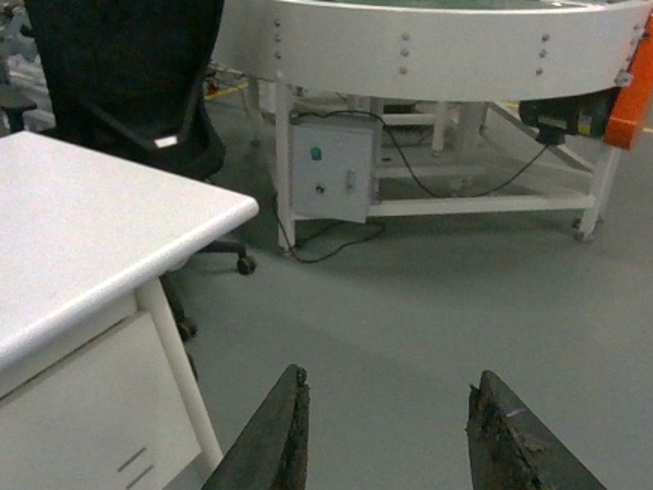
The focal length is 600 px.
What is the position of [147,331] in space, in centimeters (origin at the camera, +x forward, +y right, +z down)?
(83.4, -24.9, 12.2)

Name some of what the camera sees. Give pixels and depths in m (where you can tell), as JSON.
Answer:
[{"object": "black chair", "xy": [129, 36]}, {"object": "white table", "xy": [3, 262], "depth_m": 0.625}]

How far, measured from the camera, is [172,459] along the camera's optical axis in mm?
885

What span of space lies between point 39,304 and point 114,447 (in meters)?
0.320

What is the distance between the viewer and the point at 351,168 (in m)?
1.911

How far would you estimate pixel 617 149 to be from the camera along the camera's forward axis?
2107mm

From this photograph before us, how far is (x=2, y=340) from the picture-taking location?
51.3cm

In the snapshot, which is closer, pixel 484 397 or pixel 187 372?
pixel 484 397

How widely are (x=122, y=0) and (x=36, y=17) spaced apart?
178 mm

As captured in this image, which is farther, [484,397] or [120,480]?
[120,480]

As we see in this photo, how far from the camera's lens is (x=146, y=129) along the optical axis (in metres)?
1.513

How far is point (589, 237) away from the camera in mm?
2276

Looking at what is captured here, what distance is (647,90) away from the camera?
1.864 m

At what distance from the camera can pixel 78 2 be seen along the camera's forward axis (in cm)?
124.3

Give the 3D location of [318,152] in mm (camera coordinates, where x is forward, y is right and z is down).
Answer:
(1907, -28, -291)

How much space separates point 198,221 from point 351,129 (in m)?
1.208

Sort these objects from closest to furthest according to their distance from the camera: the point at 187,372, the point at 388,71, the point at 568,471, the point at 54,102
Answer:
the point at 568,471
the point at 187,372
the point at 54,102
the point at 388,71

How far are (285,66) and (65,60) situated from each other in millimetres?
663
